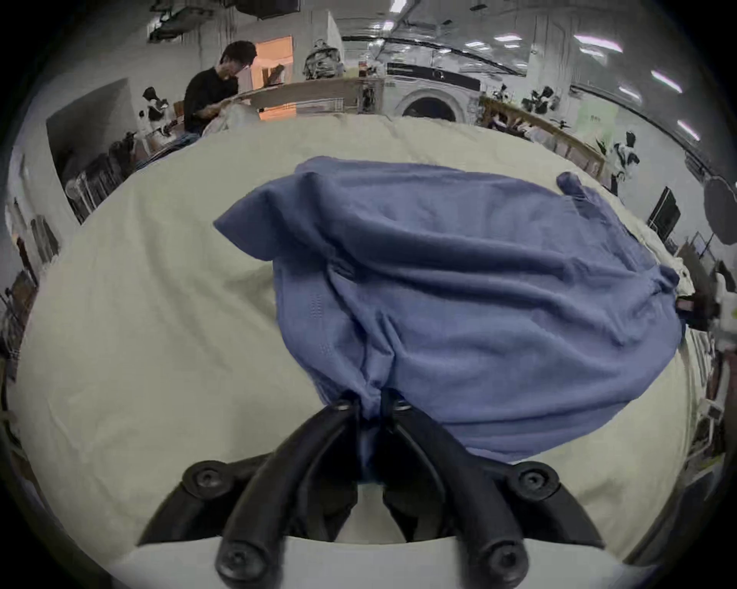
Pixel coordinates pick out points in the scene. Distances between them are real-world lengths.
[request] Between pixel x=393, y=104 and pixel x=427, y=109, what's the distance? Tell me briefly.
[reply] Approximately 217 mm.
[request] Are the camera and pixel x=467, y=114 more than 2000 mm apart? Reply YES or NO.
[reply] NO.
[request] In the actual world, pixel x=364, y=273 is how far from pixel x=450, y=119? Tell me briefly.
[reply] About 1480 mm apart.
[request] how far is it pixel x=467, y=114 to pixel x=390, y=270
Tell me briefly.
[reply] Straight line: 1501 mm.
